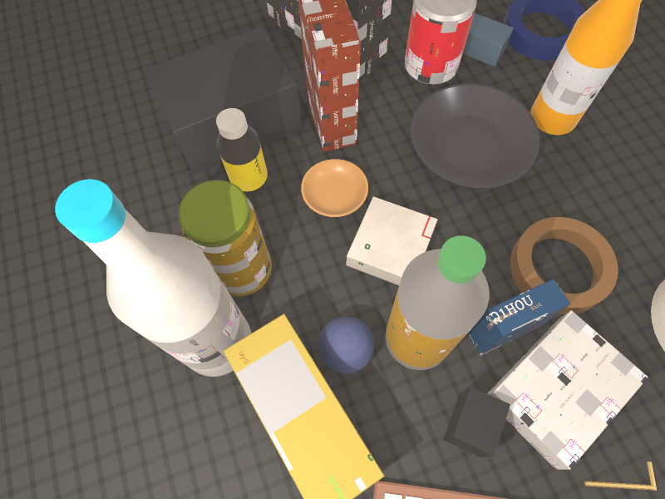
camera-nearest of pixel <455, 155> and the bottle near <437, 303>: bottle near <437, 303>
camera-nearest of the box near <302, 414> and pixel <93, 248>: pixel <93, 248>
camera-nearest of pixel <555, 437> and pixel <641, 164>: pixel <555, 437>
